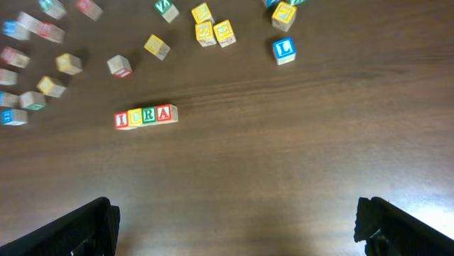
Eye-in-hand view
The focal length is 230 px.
[request] In a swap of the plain wooden block located at (51, 87) and the cube located at (284, 50), is the plain wooden block located at (51, 87)'s trip across the image toward the right or left?
[reply] right
[request] To get the plain wooden block located at (51, 87) out of the picture by the shortest sideways route, do I slide it left or right?
[reply] left
